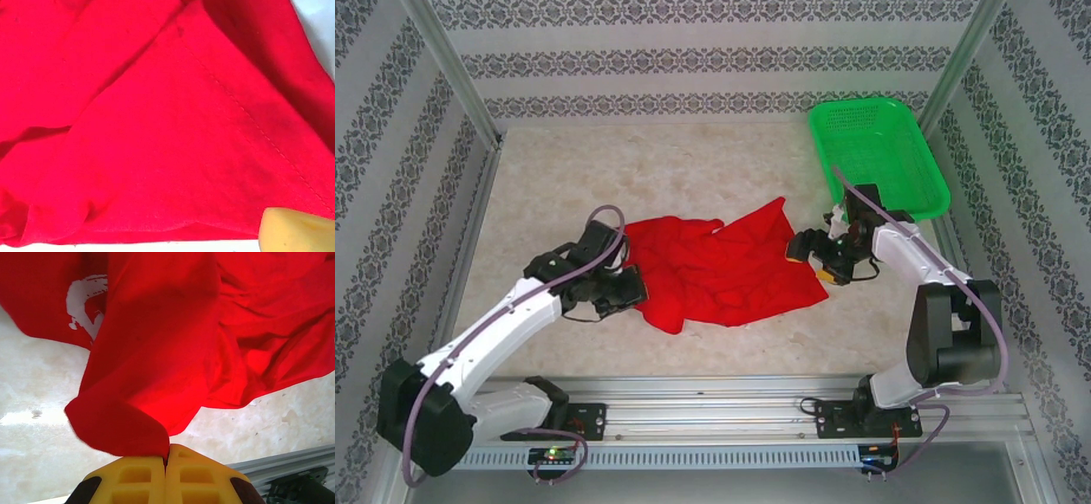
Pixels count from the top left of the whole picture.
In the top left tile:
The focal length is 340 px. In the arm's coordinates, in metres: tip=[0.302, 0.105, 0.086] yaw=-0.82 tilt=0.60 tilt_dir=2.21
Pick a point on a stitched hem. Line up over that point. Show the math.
Stitched hem: at (256, 119)
Going straight down, the gripper lands at: (199, 139)
Error right in the image ~ 0.019 m
Error up in the image ~ 0.011 m
Image right, in the arm's axes = (cos(yaw), sin(yaw)) = (cos(-0.82), sin(-0.82)) = (0.682, -0.731)
Image up, in the arm's axes = (-sin(yaw), cos(yaw)) = (0.731, 0.682)
Move = error right * image right + error up * image up = 0.019 * (0.682, -0.731) + 0.011 * (0.731, 0.682) = (0.021, -0.006) m
Target = tip + move = (0.302, 0.105) + (0.021, -0.006) = (0.323, 0.099) m
Length of the move = sqrt(0.021**2 + (-0.006)**2) = 0.022 m
Lined up before the move (within 0.02 m)? 0.022 >= 0.02, so no
